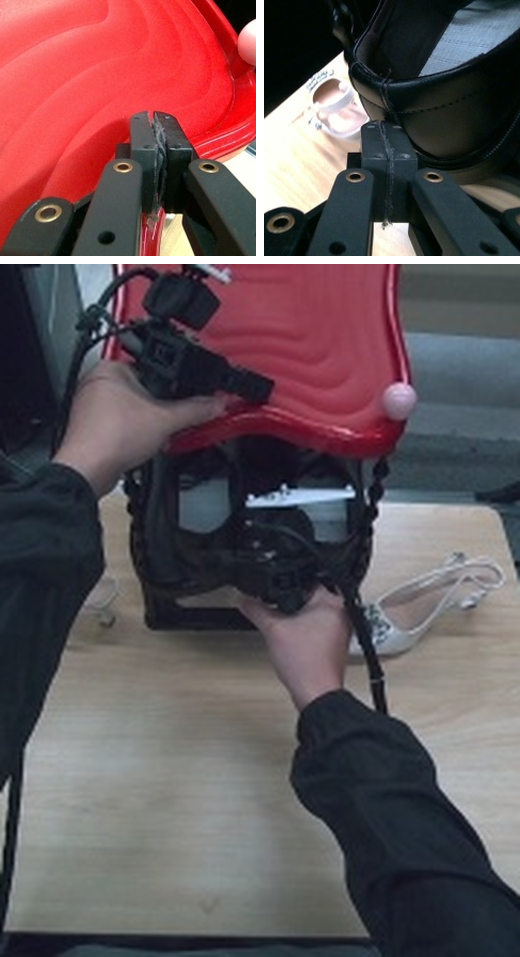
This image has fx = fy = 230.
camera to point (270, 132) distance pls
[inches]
approx. 16.0 inches

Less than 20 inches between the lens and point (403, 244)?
yes

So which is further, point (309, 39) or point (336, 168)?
point (309, 39)

